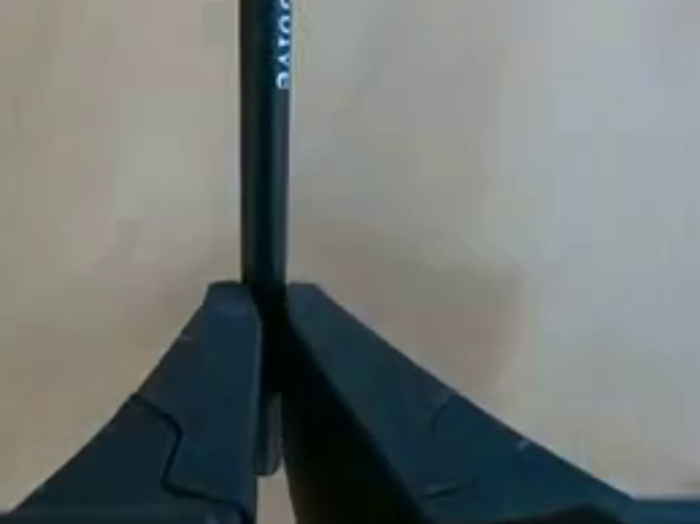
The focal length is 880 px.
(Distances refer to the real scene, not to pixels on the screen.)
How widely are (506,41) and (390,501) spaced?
8.5 centimetres

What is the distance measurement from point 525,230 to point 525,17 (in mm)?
32

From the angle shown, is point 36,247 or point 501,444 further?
point 36,247

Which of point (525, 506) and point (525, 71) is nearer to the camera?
point (525, 506)

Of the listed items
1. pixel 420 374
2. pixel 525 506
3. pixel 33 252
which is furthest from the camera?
pixel 33 252

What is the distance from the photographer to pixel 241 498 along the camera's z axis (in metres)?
0.061

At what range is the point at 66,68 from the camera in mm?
125

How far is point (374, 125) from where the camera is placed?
13.0cm

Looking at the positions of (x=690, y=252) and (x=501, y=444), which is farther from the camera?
(x=690, y=252)

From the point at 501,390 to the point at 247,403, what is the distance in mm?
62

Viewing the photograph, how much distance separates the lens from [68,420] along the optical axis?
120 millimetres

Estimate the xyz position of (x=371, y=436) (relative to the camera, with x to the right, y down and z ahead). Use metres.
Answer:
(0.001, 0.014, 0.072)

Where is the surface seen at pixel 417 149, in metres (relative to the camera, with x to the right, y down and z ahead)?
(0.009, -0.017, 0.130)

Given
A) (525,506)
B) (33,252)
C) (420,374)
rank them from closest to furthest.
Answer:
(525,506)
(420,374)
(33,252)

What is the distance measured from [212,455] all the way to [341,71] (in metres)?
0.078

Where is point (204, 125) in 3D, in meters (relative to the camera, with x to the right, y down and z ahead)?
(-0.022, -0.020, 0.127)

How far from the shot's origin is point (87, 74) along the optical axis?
12.5 centimetres

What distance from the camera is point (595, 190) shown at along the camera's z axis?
133 mm

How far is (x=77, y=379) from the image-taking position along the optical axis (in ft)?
0.397

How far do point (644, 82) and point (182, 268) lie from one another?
7.3cm

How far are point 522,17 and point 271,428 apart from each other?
0.074 m

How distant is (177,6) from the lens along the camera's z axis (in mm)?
128

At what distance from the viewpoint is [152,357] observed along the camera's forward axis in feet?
0.403
